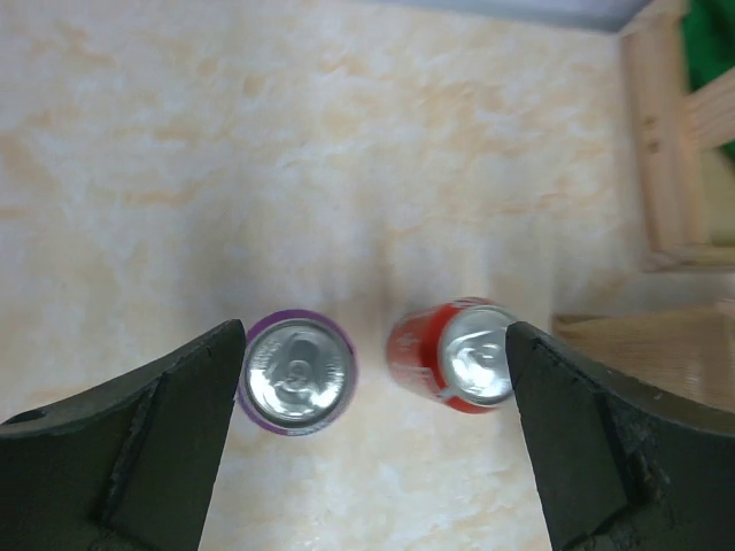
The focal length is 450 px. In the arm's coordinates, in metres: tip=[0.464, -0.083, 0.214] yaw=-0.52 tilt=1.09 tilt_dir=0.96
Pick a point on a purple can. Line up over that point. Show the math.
Purple can: pixel (300, 366)
Going straight down, the gripper lands at: (349, 347)
Error right in the picture ≈ -0.025 m
Error up in the picture ≈ -0.009 m
Picture right, in the arm's axes = (cos(yaw), sin(yaw)) = (cos(-0.52), sin(-0.52)) = (0.868, -0.497)
Picture up, in the arm's axes = (-sin(yaw), cos(yaw)) = (0.497, 0.868)
Move = error right · picture right + error up · picture up = -0.025 · (0.868, -0.497) + (-0.009) · (0.497, 0.868) = (-0.026, 0.005) m
Target = tip + move = (0.464, -0.083) + (-0.026, 0.005) = (0.438, -0.078) m
Length of the move = √((-0.026)² + 0.005²) = 0.026 m
Already lined up (within 0.02 m)? 0.026 ≥ 0.02, so no
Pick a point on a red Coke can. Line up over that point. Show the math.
Red Coke can: pixel (445, 350)
Going straight down, the gripper lands at: (349, 347)
Error right in the picture ≈ 0.050 m
Error up in the picture ≈ -0.001 m
Picture right, in the arm's axes = (cos(yaw), sin(yaw)) = (cos(-0.52), sin(-0.52)) = (0.868, -0.497)
Picture up, in the arm's axes = (-sin(yaw), cos(yaw)) = (0.497, 0.868)
Move = error right · picture right + error up · picture up = 0.050 · (0.868, -0.497) + (-0.001) · (0.497, 0.868) = (0.043, -0.026) m
Target = tip + move = (0.464, -0.083) + (0.043, -0.026) = (0.507, -0.109) m
Length of the move = √(0.043² + (-0.026)²) = 0.050 m
Already lined up (within 0.02 m)? 0.050 ≥ 0.02, so no
